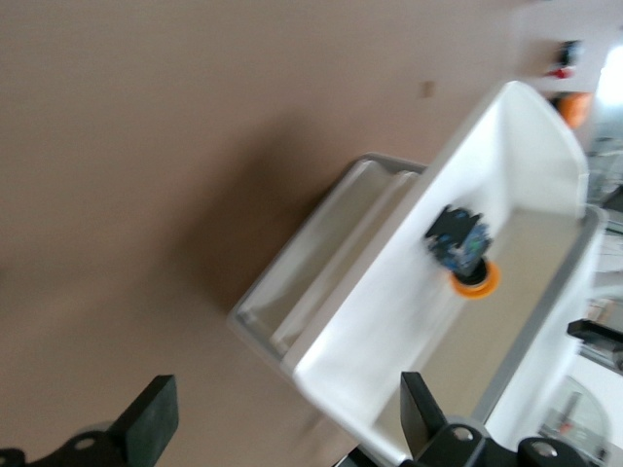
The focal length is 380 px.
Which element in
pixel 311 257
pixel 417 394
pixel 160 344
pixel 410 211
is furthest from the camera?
pixel 311 257

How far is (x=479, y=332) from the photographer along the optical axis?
1.177ft

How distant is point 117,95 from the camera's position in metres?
0.294

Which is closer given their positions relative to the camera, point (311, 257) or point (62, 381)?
point (62, 381)

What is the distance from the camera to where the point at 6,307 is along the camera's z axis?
291 millimetres

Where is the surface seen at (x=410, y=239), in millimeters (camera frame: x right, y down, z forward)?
(78, 2, 307)

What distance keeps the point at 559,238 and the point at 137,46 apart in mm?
408

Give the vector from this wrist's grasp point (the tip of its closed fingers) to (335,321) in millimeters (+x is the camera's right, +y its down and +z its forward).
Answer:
(26, 0, 114)

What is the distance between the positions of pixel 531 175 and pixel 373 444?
0.940 ft

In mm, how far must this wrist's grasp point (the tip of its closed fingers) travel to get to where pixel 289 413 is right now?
503

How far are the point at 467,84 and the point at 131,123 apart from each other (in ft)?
1.841

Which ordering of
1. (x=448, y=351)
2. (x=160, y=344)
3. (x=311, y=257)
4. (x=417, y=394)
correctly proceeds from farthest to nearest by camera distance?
(x=311, y=257) → (x=160, y=344) → (x=448, y=351) → (x=417, y=394)

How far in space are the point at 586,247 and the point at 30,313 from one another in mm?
465

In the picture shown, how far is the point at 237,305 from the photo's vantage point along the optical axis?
1.466 ft

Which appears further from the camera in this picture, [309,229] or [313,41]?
[309,229]

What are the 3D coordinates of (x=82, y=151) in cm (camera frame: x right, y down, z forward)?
(-18.0, -6.7, 29.0)

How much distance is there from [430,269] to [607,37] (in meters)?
1.217

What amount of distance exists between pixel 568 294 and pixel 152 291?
1.256 feet

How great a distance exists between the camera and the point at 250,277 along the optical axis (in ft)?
1.493

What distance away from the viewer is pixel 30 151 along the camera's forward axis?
0.268 meters

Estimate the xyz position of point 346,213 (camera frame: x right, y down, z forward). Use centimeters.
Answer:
(3.9, -3.0, 47.2)

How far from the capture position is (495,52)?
2.211ft

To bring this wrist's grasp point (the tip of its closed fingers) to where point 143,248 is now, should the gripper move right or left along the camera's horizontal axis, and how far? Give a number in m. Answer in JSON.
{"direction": "left", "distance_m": 0.149}

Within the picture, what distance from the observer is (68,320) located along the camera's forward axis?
0.325 metres

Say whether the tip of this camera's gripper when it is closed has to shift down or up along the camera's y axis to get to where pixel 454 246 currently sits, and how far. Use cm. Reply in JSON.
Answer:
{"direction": "up", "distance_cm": 5.5}

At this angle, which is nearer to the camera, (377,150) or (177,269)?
(177,269)

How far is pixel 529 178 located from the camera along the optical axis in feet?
1.212
